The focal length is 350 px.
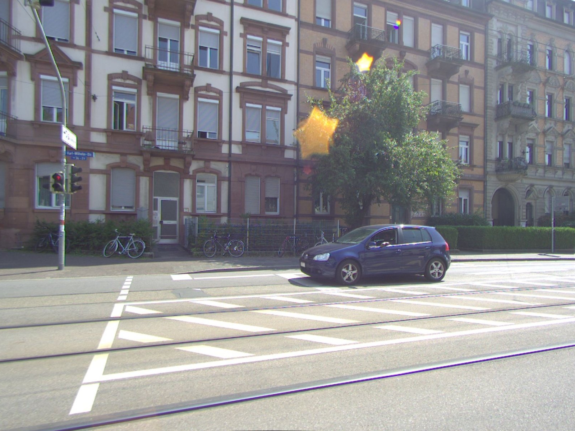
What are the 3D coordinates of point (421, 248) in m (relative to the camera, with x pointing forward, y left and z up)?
(9.49, -3.54, -0.85)

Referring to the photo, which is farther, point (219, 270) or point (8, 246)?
point (8, 246)

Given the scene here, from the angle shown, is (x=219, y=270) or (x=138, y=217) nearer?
(x=219, y=270)

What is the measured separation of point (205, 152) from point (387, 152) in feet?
30.1

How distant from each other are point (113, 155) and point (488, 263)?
16877 mm

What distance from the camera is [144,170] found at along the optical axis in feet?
56.6

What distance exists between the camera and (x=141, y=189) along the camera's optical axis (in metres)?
17.2

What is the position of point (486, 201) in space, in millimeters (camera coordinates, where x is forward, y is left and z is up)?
(26235, -14423, 991)

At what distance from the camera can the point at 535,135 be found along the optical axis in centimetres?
2868

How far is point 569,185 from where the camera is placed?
30161 mm

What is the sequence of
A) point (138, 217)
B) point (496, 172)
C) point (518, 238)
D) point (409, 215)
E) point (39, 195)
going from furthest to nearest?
1. point (496, 172)
2. point (409, 215)
3. point (518, 238)
4. point (39, 195)
5. point (138, 217)

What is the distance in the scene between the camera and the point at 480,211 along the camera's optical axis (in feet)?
85.9

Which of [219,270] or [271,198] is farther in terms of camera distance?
[271,198]

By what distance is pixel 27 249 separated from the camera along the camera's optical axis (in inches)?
561

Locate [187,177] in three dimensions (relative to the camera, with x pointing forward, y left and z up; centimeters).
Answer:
(1810, 515, 186)

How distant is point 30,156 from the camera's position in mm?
15251

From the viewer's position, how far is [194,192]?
18432 mm

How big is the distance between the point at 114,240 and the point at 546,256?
62.7ft

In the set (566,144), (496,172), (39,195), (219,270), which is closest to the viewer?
(219,270)

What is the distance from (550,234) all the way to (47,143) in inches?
1026

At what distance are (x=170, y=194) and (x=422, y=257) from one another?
13019 millimetres

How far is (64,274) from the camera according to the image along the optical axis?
9810 millimetres

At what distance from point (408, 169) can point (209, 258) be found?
895cm
